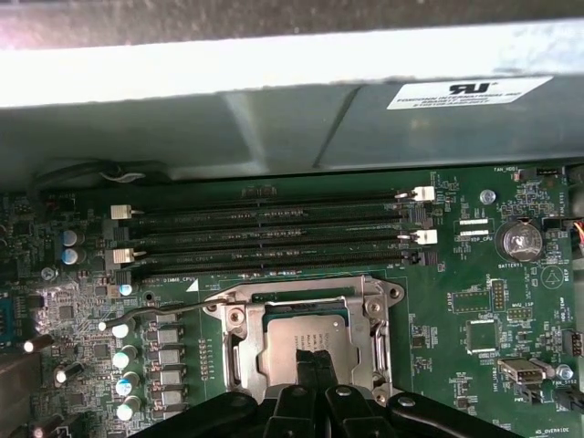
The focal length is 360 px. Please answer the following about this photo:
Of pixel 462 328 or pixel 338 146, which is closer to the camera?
pixel 338 146

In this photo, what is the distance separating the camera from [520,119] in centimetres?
10.5

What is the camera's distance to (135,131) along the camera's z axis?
11.2 cm

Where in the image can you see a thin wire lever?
(165, 311)

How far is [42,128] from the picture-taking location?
100 mm

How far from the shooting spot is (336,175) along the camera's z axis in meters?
0.185

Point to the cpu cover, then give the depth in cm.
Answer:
[239,354], 17.8 cm

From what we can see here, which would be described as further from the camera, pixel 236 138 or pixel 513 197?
pixel 513 197

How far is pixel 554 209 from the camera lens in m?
0.189

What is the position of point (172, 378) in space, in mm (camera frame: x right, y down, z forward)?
(-60, 77, 177)

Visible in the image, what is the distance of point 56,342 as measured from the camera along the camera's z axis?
18.3 cm

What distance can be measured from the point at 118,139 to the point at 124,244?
7.8 centimetres

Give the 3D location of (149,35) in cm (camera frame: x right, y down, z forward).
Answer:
(-1.4, -1.9, 3.6)

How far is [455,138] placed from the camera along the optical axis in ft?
0.417

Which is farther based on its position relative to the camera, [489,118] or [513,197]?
[513,197]

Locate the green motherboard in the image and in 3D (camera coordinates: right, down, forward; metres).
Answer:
[474,302], at (0.095, 0.041, 0.187)

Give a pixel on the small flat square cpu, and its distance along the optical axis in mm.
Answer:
[294, 331], 177 mm

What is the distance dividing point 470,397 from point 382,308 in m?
0.069

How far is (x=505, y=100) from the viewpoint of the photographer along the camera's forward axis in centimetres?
8.6

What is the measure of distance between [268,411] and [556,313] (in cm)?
17.1

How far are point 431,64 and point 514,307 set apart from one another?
192 millimetres
